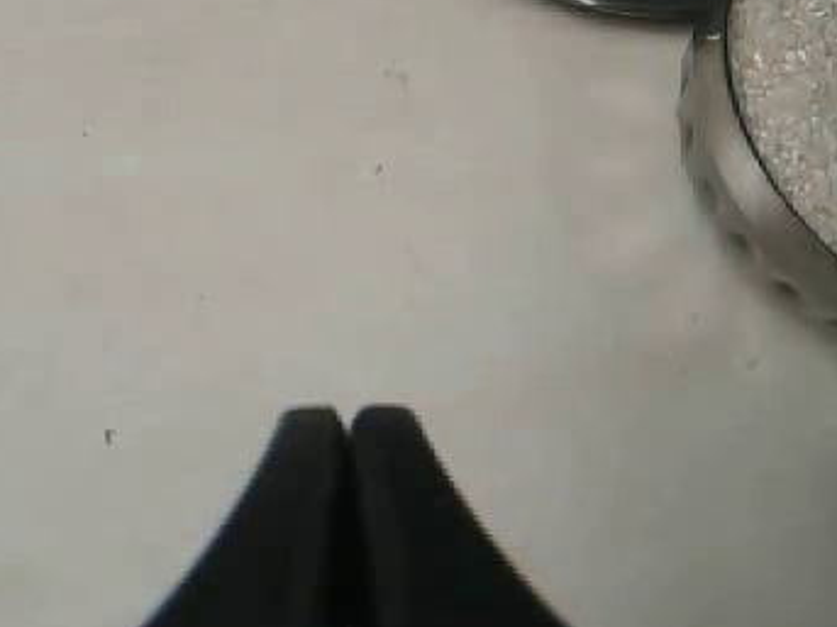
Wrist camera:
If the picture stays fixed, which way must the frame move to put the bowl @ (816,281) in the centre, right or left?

right

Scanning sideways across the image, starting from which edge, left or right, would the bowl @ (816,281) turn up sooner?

right

